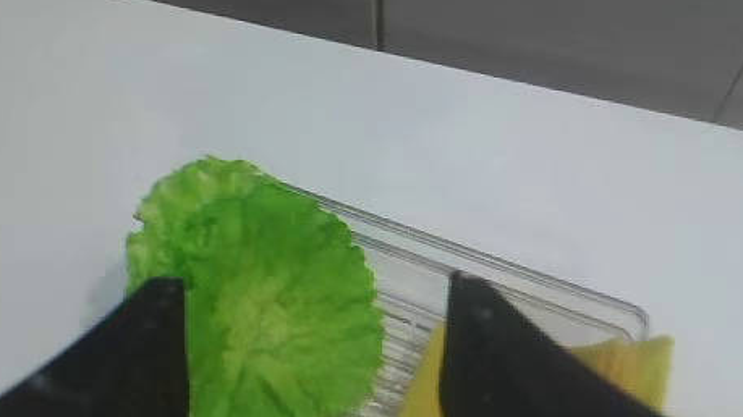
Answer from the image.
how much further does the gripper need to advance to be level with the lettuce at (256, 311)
200 millimetres from the fingertips.

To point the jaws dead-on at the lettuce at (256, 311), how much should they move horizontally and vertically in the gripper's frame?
Move 25 millimetres left and 118 millimetres down.

